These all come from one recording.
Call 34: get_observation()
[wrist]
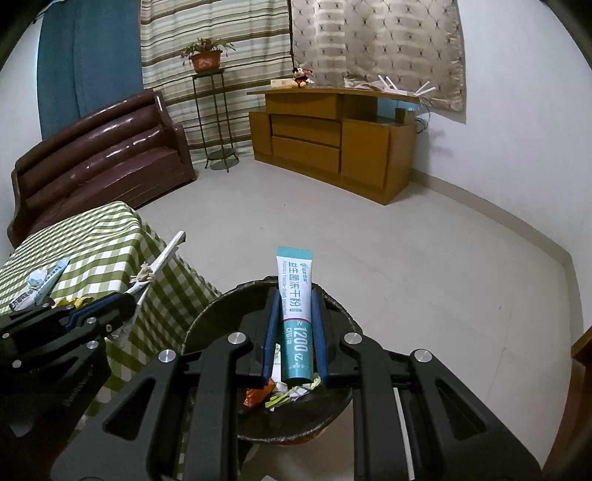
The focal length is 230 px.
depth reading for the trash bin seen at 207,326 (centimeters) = 28
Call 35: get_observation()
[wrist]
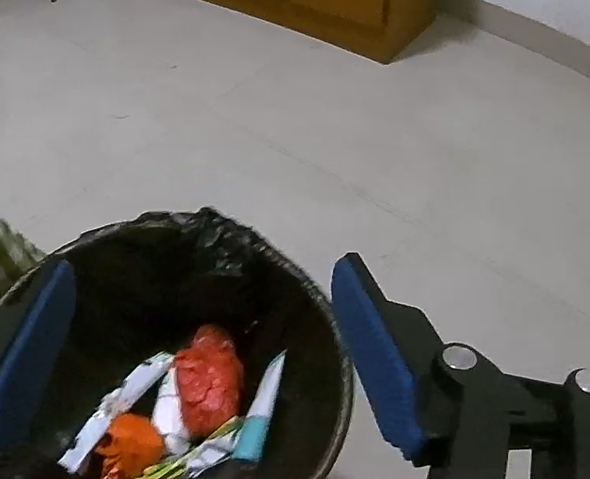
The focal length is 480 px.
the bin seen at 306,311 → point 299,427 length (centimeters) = 7
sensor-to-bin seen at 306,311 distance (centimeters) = 28
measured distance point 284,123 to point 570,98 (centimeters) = 94
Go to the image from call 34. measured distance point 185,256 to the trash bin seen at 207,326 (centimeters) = 92
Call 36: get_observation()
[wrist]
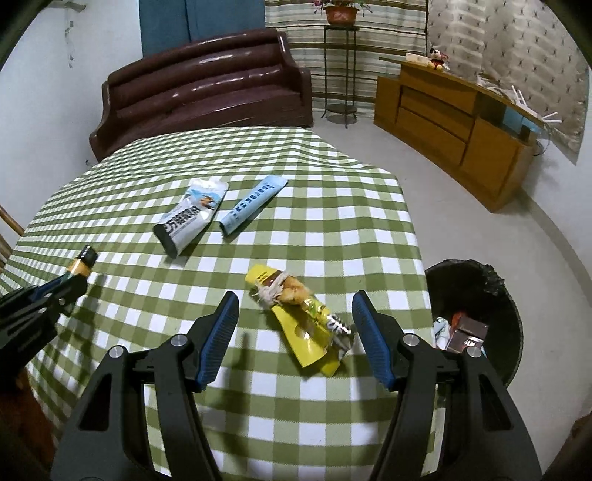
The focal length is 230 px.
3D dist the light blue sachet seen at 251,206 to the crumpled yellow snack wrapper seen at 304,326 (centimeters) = 12
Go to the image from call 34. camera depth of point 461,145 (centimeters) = 113
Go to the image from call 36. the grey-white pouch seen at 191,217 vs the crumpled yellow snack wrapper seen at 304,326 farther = grey-white pouch
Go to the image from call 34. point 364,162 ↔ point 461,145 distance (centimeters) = 73
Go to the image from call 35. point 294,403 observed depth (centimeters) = 28
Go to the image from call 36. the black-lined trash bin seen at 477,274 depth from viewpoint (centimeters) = 26
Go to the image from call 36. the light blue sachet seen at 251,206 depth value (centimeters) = 19
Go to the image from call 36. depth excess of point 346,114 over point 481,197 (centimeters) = 74
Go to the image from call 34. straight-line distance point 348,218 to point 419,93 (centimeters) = 93
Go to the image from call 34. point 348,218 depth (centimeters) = 124
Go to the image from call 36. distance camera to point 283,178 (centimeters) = 22
